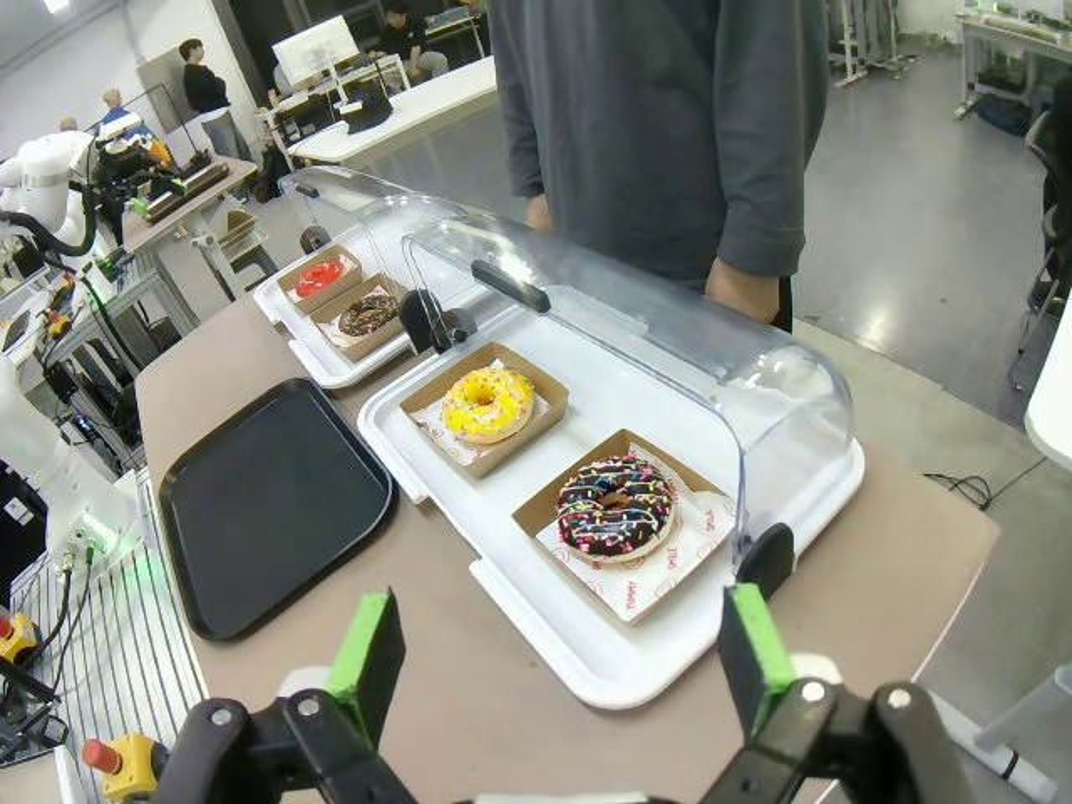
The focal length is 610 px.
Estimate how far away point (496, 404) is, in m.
0.580
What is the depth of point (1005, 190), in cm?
200.7
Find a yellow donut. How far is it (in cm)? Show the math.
Pixel: (489, 402)
Edge pixels: (444, 406), (533, 406)
Apparent size = 533 - 444 = 89 px
True size ≈ 9.1 cm
Distance from the camera = focal length · true size / apparent size = 610 · 9.1 / 89 = 62.4 cm
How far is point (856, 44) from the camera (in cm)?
319.9
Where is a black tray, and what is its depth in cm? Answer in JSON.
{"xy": [280, 493], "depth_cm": 63.6}
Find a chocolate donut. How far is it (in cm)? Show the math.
Pixel: (615, 506)
Edge pixels: (558, 508), (672, 508)
Apparent size = 672 - 558 = 114 px
True size ≈ 8.8 cm
Distance from the camera = focal length · true size / apparent size = 610 · 8.8 / 114 = 47.1 cm
